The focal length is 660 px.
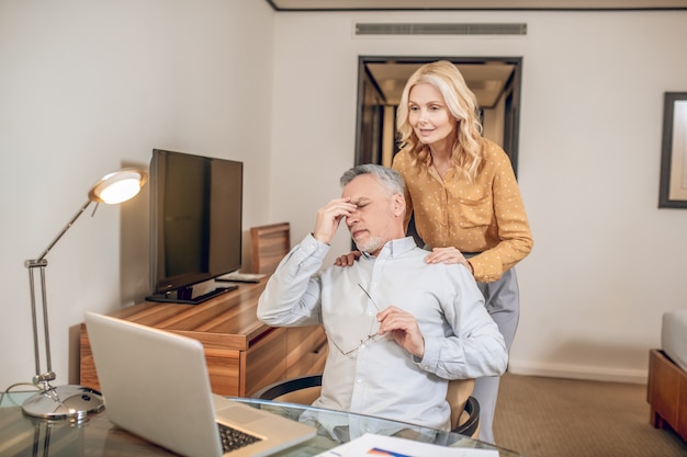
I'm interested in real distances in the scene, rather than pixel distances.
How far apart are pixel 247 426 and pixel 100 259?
54.4 inches

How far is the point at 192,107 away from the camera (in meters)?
3.17

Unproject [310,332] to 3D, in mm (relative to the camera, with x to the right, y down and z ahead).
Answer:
(-163, 508, 3213)

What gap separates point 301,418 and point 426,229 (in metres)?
1.12

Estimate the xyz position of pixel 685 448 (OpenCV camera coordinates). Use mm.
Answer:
(1652, 1066, 3188)

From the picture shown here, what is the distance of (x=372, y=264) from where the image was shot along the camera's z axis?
6.09 feet

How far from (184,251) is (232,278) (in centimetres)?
81

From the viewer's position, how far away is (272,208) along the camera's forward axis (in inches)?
189

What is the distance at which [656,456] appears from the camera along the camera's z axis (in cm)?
305

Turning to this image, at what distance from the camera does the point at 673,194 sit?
4387 mm

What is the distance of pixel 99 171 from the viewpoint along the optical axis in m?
2.33

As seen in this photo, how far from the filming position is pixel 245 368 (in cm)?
219

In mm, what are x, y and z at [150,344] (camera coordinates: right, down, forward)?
(-311, 188, 1064)

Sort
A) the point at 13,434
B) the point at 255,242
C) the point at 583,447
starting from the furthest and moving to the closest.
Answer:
1. the point at 255,242
2. the point at 583,447
3. the point at 13,434

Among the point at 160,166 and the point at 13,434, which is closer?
the point at 13,434

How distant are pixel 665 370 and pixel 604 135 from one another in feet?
5.78

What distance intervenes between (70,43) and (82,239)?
25.7 inches

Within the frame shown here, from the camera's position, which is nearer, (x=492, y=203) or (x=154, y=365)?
(x=154, y=365)

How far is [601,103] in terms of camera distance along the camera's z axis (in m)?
4.45

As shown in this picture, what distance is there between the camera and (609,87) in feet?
14.6

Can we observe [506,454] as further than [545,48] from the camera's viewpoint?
No

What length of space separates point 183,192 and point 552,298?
2.89 meters

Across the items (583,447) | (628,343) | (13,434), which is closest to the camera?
(13,434)
